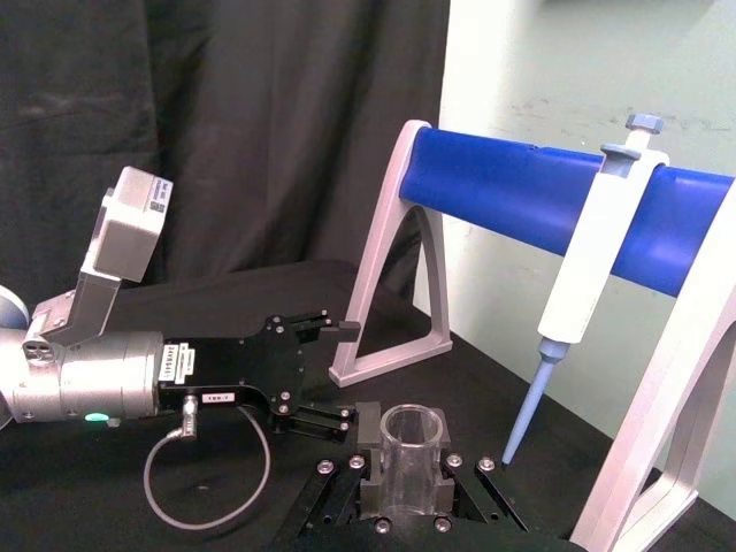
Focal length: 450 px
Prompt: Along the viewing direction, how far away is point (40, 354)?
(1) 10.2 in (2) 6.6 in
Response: 1

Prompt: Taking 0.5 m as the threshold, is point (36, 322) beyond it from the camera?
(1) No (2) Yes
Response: 1

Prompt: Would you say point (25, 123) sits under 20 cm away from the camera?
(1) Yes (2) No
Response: 2

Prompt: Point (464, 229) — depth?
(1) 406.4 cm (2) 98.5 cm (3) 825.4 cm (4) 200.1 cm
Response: 2

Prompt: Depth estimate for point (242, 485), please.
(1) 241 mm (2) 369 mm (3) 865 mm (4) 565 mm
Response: 2

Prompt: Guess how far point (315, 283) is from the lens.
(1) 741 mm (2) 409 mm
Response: 1

